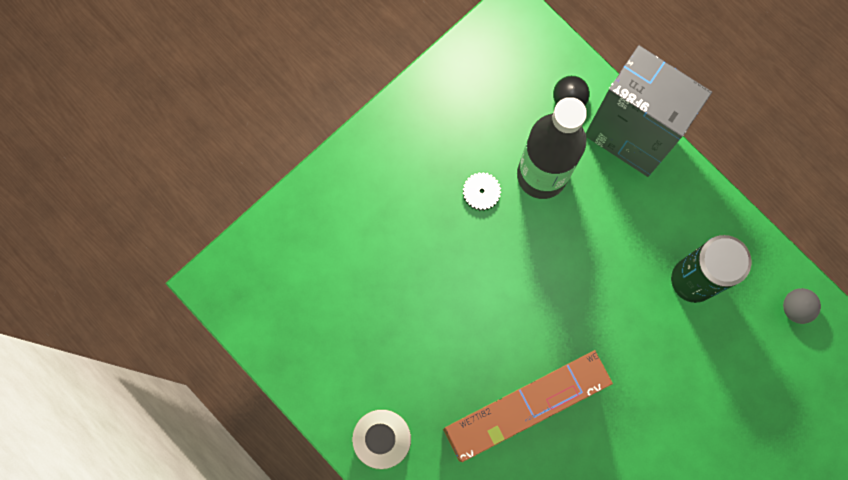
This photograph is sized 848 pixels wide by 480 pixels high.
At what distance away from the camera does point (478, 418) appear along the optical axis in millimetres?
1100

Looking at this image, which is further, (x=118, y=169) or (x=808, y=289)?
(x=118, y=169)

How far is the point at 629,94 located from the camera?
1.089 metres

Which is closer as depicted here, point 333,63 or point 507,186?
point 507,186

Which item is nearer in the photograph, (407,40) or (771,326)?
(771,326)

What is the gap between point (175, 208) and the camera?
1853mm

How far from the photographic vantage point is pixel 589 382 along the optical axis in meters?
1.107

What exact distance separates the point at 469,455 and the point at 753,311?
1.236 feet

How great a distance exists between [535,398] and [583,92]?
0.359 metres

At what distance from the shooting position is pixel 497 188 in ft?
4.024

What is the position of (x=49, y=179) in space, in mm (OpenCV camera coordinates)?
(-652, -105, 1861)

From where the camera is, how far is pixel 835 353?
1.206 m

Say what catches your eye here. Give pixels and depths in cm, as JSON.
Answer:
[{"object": "bottle", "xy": [553, 150], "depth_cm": 107.9}, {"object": "box", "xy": [527, 406], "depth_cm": 110.2}]

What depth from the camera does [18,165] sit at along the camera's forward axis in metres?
1.866

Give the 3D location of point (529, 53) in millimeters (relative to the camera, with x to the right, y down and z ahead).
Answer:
(126, -222, 1273)

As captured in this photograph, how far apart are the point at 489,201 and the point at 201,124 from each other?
32.39 inches

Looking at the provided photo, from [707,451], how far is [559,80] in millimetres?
450

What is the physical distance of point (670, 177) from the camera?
124.4 centimetres
